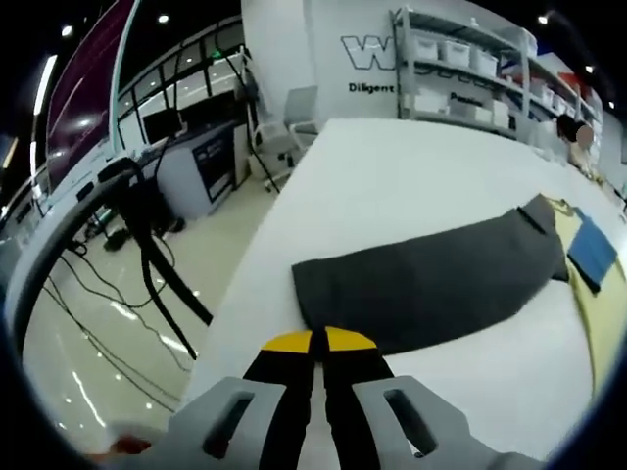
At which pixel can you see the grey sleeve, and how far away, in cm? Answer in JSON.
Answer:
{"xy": [431, 289], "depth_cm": 13.0}

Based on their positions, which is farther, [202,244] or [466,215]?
[202,244]

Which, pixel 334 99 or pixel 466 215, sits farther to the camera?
pixel 334 99

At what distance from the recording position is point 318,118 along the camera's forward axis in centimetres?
222.5

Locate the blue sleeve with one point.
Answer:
[596, 250]

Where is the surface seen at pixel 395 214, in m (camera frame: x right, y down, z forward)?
(0.087, -0.022, 0.223)

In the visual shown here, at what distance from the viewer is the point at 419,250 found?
16.3 centimetres

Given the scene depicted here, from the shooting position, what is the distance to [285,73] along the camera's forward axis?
5.492 ft

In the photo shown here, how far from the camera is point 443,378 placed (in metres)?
0.088

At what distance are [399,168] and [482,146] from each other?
0.447 meters

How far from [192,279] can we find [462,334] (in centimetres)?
155.2

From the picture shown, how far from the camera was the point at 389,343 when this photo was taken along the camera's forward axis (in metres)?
0.109

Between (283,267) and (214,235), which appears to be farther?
(214,235)

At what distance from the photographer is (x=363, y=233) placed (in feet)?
0.670

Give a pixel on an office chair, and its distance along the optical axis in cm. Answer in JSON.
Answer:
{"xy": [299, 113], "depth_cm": 172.8}

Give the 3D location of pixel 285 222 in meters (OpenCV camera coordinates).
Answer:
(-0.037, -0.013, 0.234)

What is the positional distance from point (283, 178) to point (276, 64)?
4.280 ft

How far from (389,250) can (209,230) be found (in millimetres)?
1837

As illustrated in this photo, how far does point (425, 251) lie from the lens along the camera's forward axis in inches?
6.34

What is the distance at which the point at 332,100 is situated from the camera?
6.797ft
